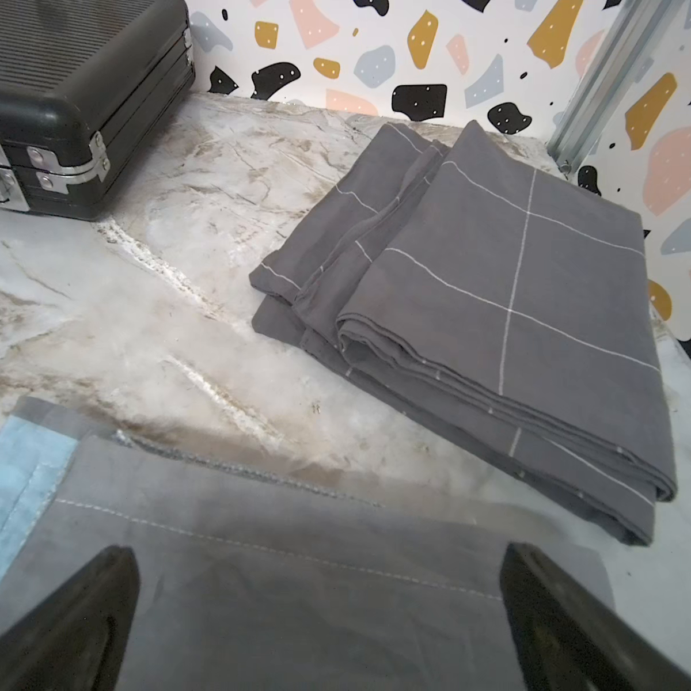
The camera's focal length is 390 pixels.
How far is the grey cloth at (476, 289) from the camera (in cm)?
21.7
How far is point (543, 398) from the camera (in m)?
0.179
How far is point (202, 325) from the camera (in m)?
0.201
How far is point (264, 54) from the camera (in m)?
0.371
